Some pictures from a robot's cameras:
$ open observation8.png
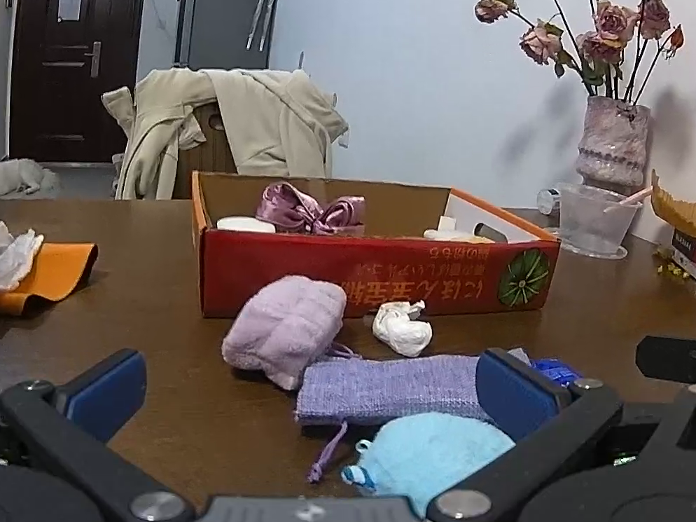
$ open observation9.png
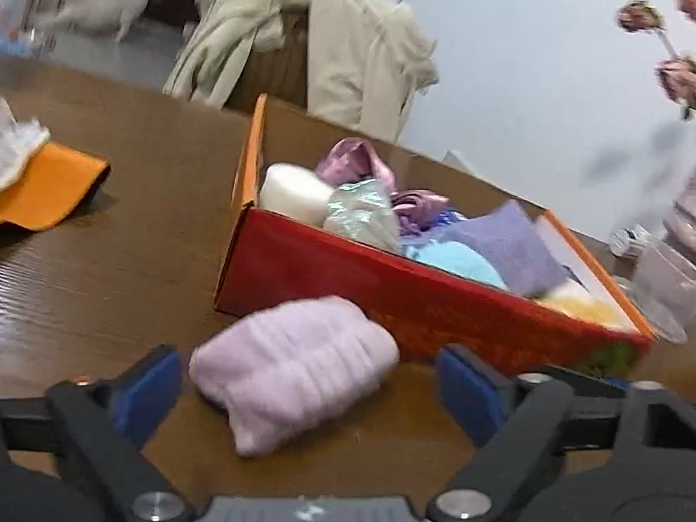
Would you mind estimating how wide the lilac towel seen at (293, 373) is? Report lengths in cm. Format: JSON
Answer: {"estimate_cm": 5.9}
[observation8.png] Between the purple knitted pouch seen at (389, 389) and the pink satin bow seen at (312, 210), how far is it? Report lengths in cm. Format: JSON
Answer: {"estimate_cm": 33.2}
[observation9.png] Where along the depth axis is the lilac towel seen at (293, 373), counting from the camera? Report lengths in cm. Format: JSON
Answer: {"estimate_cm": 21.8}
